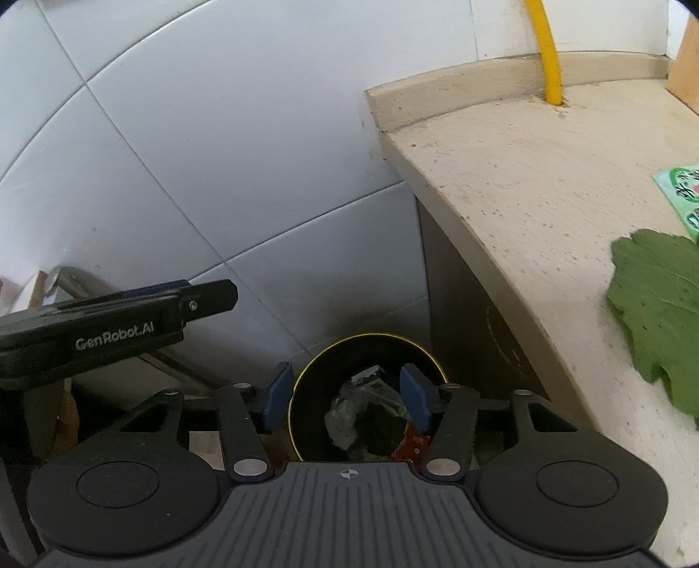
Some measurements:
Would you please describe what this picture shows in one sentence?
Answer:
A gripper labelled GenRobot.AI is held over a dark, round container with some rubbish in it, beside a pale countertop with a large green leaf on it and a white tiled wall.
What is the depth value of the point at (x=230, y=520)?
Answer:
~4.2cm.
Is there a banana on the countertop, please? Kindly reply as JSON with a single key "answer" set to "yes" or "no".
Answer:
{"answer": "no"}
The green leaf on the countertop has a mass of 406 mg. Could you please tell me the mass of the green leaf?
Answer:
406 mg
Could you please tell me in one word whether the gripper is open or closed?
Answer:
Open
